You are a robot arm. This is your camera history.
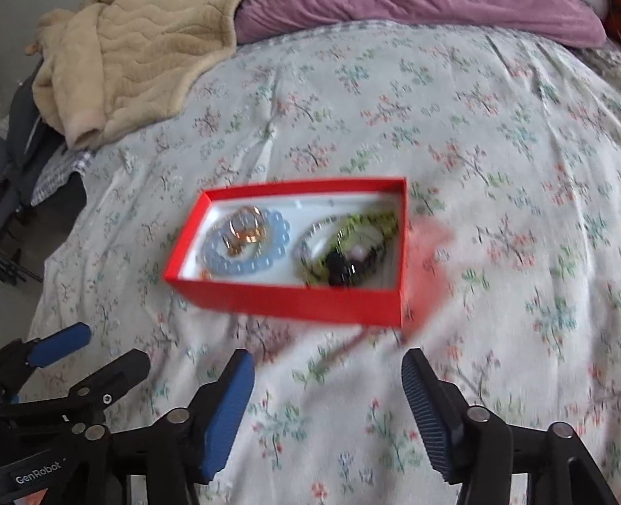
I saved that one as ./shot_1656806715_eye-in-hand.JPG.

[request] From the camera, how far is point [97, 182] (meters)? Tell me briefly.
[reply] Estimated at 0.570 metres.
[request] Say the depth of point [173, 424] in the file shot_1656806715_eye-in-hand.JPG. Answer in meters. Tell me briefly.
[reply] Its depth is about 0.068 metres.
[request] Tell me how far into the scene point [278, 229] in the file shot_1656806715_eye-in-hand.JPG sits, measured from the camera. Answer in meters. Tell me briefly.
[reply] 0.234 metres from the camera.
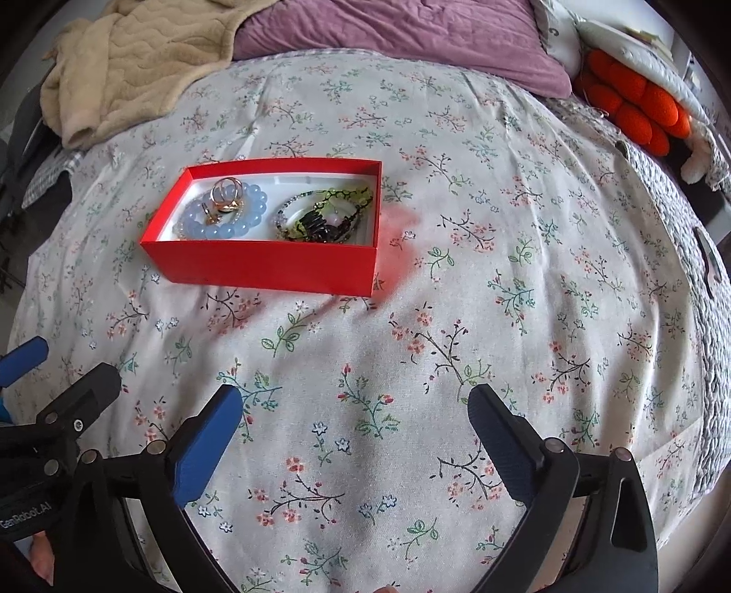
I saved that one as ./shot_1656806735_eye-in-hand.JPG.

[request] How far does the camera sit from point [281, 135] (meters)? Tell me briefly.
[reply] I'd estimate 0.292 metres.
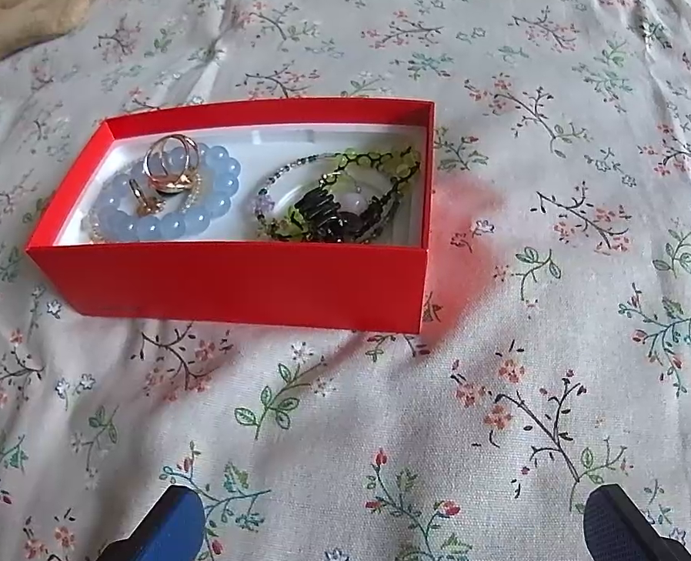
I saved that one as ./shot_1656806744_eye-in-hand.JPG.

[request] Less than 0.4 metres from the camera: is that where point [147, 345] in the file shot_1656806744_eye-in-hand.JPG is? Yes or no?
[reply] Yes.
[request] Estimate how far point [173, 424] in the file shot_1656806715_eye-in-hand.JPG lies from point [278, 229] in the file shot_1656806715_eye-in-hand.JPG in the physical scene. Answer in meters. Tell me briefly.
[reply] Approximately 0.178 metres.
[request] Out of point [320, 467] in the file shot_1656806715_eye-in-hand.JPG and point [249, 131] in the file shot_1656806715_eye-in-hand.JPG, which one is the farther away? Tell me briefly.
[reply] It would be point [249, 131] in the file shot_1656806715_eye-in-hand.JPG.
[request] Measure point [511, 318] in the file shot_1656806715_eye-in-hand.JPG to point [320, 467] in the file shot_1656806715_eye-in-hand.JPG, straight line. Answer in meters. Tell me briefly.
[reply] Roughly 0.168 metres in a straight line.
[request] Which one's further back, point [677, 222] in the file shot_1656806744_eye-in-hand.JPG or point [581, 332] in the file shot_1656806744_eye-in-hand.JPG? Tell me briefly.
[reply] I think point [677, 222] in the file shot_1656806744_eye-in-hand.JPG.
